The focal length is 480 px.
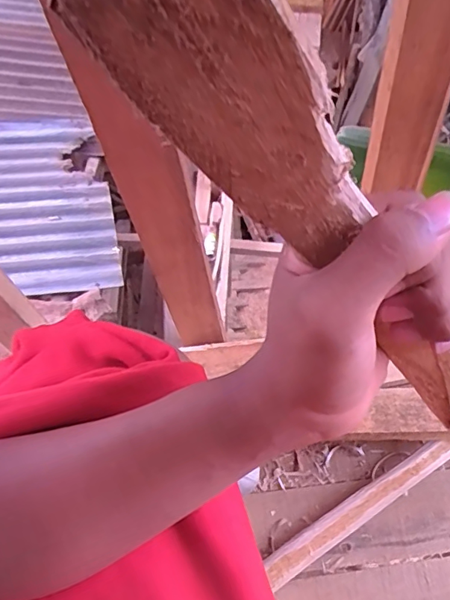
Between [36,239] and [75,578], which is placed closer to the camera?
[75,578]

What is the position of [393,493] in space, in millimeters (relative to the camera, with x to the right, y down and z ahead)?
(184, 213, 484)

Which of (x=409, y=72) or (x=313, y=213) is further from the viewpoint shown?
(x=409, y=72)

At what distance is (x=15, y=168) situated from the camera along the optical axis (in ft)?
6.616

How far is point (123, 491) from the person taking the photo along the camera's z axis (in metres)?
0.247

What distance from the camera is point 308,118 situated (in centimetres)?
13.8

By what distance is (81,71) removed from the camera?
0.320 m

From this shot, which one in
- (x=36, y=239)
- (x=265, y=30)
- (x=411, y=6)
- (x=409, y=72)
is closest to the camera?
(x=265, y=30)

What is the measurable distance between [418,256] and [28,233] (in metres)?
1.818

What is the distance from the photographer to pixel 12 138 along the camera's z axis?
6.888 feet

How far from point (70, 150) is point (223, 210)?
63.8cm

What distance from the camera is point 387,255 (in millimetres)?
155

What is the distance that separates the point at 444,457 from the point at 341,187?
44.0 centimetres

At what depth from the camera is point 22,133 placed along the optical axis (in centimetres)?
213.0

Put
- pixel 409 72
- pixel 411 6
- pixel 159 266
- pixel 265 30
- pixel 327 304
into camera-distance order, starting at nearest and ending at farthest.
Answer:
1. pixel 265 30
2. pixel 327 304
3. pixel 411 6
4. pixel 409 72
5. pixel 159 266

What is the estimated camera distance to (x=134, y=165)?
0.395 m

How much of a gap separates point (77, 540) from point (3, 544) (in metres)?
0.040

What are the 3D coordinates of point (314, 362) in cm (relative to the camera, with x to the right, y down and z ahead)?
(3.3, 2.4, 17.3)

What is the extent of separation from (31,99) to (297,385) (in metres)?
2.449

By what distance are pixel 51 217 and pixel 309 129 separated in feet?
6.070

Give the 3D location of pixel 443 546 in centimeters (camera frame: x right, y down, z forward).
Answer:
(24.2, 27.4, 47.4)

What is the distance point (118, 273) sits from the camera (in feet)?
5.538

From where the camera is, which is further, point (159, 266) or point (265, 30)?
point (159, 266)
